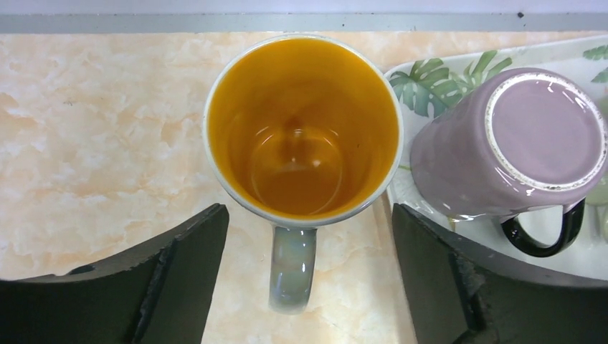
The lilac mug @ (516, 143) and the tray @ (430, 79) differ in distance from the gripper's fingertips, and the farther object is the tray.
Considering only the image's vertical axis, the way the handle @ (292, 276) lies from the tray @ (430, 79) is down.
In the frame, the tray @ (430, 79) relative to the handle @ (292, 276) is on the right.
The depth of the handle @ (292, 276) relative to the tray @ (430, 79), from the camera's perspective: closer.
